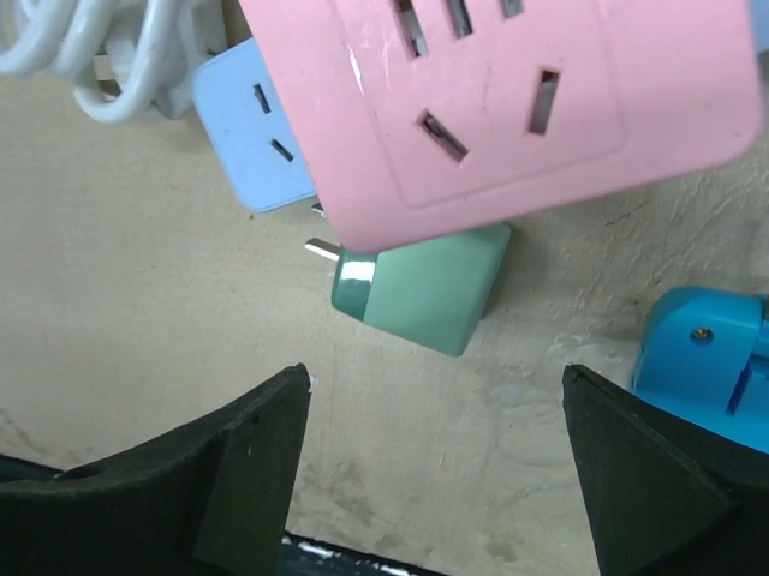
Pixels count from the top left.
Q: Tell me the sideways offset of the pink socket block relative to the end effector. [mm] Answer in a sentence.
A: I'd say 7 millimetres right.
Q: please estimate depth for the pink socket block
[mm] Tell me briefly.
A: Approximately 65 millimetres.
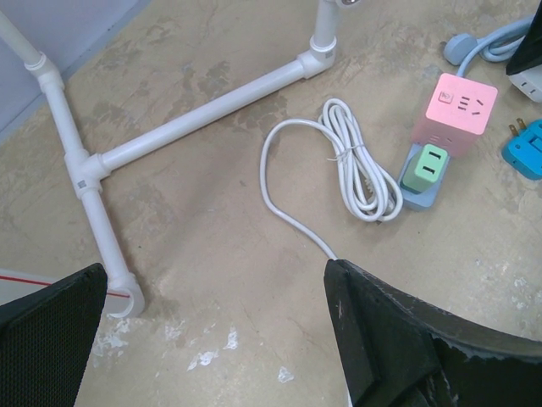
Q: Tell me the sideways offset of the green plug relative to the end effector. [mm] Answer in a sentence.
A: I'd say 197 millimetres right.
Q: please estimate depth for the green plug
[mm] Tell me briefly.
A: Approximately 373 millimetres.
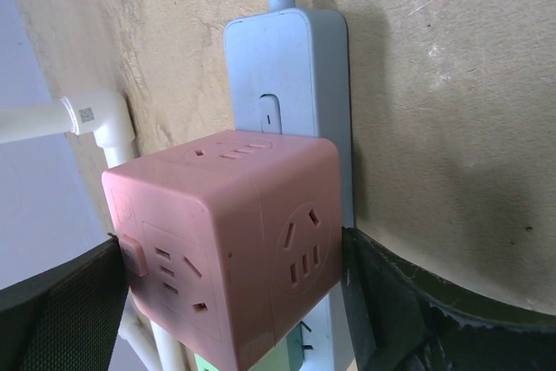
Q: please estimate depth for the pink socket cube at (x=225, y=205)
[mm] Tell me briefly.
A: Approximately 92 millimetres.
